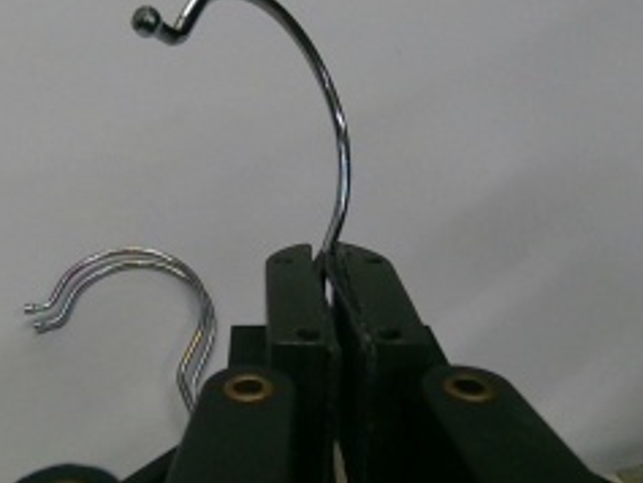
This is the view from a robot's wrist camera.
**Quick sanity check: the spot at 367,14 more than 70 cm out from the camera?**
nope

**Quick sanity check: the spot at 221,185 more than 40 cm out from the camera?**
nope

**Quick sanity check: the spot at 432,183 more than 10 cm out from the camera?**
yep

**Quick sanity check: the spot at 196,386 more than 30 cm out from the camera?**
nope

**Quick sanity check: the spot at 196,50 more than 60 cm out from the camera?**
nope

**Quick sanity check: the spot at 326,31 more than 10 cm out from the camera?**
yep

